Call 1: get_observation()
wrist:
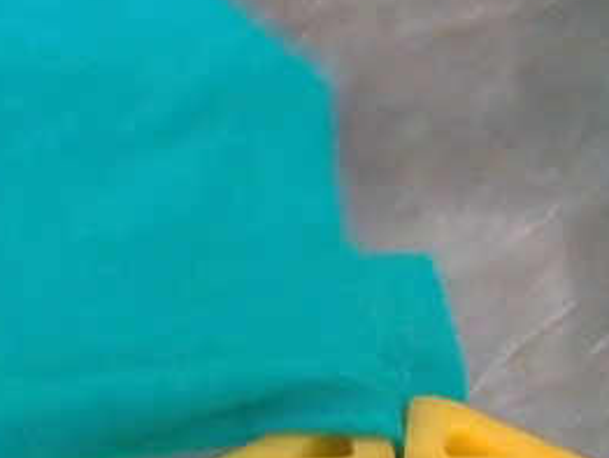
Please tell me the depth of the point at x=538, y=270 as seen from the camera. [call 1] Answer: Around 0.248 m
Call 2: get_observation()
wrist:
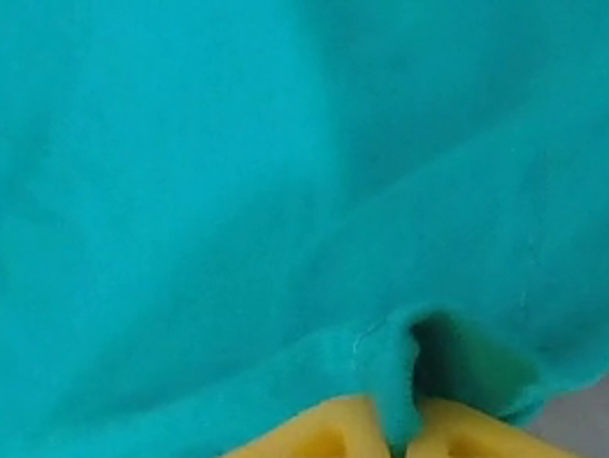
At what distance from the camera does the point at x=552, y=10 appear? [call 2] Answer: Around 0.294 m
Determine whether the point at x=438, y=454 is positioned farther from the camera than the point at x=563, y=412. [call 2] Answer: No
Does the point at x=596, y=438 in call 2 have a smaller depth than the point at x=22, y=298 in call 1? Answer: No
